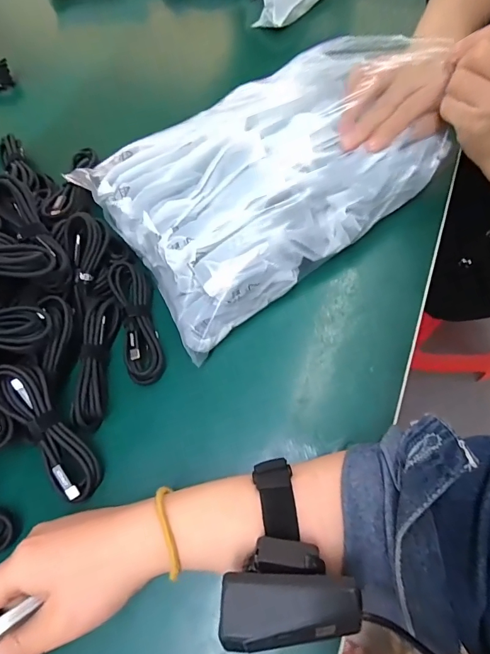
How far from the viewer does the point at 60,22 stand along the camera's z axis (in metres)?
0.638

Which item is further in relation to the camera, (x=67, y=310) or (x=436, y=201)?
(x=436, y=201)

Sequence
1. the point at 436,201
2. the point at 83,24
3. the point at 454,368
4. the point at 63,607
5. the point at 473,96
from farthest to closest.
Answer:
the point at 454,368
the point at 83,24
the point at 436,201
the point at 473,96
the point at 63,607

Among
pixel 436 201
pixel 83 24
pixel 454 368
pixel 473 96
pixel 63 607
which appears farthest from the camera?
pixel 454 368

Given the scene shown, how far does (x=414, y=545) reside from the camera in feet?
0.675

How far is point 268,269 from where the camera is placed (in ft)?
1.055

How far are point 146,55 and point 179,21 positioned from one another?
81mm

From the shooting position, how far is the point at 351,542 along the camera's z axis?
220 mm

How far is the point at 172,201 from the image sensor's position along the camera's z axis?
1.095 ft

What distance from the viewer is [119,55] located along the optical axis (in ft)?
2.265

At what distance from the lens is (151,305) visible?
0.364 m

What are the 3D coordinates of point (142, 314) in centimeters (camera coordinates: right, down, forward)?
(-9.2, -1.1, 35.1)

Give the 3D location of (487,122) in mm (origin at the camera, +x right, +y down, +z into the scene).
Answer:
(194, -164, 316)

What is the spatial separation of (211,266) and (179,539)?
0.630ft

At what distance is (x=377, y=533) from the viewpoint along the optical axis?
0.717 feet

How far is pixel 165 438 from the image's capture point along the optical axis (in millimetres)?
353

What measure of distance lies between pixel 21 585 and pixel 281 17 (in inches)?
25.51

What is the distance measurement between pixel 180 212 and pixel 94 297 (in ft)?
0.369

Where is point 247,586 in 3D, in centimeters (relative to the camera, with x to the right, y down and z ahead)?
(0.1, 13.6, 20.6)

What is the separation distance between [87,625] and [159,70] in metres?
0.803

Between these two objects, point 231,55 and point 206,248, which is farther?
point 231,55

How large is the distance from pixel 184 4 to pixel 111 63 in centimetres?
16.3
